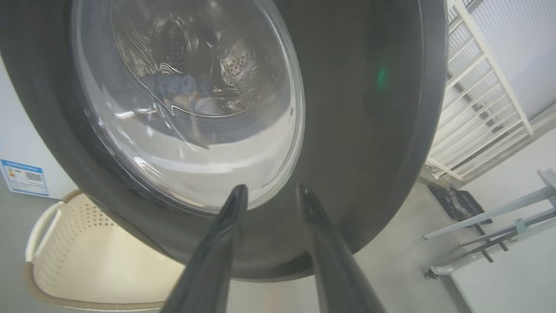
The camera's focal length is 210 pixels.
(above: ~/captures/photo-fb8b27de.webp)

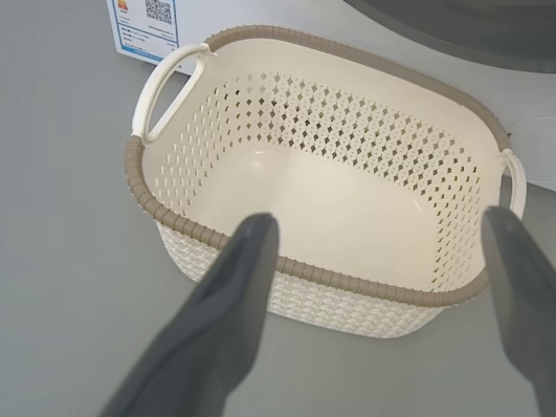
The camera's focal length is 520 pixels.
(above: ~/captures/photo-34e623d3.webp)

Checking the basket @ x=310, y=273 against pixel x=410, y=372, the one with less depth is the basket @ x=310, y=273.
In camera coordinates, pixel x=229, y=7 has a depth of 18 inches.
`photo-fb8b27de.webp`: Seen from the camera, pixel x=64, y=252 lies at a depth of 16 inches.
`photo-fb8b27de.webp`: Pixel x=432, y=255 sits 47 inches from the camera.
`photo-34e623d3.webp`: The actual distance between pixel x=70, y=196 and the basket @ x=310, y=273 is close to 11 inches.
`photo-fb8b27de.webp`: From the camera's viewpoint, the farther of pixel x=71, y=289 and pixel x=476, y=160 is pixel x=476, y=160.
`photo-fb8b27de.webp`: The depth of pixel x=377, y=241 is 40 inches.
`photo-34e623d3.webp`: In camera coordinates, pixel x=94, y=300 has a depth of 18 inches.
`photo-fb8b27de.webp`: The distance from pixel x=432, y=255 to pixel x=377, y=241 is 18 inches.
